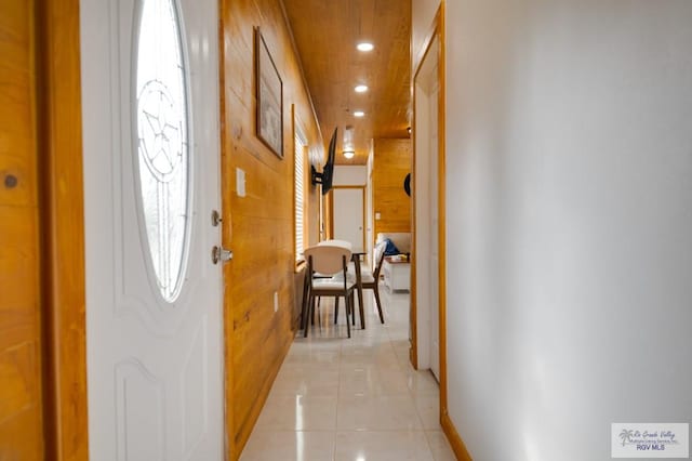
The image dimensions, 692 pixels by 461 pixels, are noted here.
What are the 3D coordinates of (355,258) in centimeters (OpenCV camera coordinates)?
(10, 29, 394)

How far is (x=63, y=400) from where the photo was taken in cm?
63

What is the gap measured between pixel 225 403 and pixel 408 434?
0.96 metres

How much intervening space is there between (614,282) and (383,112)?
557 cm

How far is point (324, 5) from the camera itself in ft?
10.0

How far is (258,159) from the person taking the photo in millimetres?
2205

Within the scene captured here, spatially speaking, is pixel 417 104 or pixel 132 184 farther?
pixel 417 104

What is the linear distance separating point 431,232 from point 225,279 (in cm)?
168

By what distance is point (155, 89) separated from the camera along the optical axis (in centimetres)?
104

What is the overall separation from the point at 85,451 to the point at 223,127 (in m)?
1.20

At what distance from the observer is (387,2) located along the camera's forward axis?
119 inches

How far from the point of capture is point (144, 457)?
0.91 m

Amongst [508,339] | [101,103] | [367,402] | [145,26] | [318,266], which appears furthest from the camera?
[318,266]

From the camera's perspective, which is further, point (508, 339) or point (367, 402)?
point (367, 402)

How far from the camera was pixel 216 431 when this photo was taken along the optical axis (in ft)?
4.80

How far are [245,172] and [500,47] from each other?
4.15ft

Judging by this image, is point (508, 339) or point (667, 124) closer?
point (667, 124)

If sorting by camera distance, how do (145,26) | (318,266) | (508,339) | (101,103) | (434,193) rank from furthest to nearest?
1. (318,266)
2. (434,193)
3. (508,339)
4. (145,26)
5. (101,103)

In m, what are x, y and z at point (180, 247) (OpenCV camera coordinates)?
(-0.53, 0.05, 1.19)

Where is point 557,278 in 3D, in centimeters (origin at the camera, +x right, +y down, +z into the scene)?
(51, 12, 89)

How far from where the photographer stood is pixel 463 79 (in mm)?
1625

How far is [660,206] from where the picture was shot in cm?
61

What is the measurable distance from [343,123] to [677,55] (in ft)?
21.2
